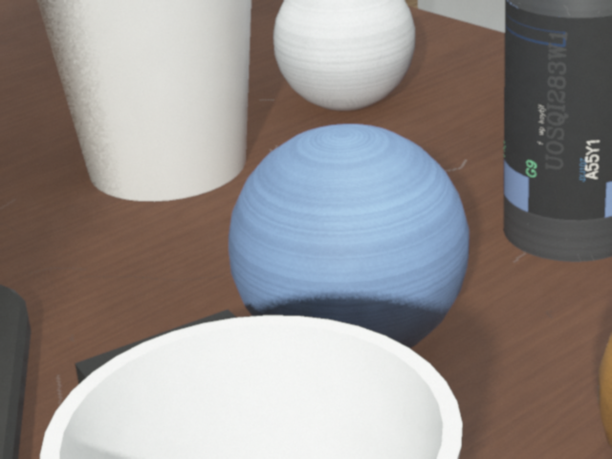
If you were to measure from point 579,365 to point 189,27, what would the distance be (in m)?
0.172

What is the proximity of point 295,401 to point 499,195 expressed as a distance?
223mm

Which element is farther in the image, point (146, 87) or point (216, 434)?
point (146, 87)

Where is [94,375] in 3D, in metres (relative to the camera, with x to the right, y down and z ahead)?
(-0.038, 0.026, 0.230)

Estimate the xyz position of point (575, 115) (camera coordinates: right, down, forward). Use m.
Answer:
(0.080, -0.034, 0.386)

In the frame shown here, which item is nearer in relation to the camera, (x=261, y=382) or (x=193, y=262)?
(x=261, y=382)

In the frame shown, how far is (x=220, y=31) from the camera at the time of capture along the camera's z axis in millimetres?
441

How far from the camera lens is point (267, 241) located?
33.6 centimetres

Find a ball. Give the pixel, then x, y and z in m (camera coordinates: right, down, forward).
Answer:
[350, 233], at (0.011, 0.001, 0.327)

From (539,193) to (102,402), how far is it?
20.9cm

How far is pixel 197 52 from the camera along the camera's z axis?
439 millimetres

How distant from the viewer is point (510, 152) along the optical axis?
1.341ft

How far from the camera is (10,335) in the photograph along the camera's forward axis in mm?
375

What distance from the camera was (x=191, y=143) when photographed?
0.456 m

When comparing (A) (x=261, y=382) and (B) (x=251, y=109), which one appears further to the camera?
(B) (x=251, y=109)

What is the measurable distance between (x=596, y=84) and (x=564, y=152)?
0.077 ft

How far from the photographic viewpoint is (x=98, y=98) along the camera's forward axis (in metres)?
0.447

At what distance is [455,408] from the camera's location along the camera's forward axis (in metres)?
0.215
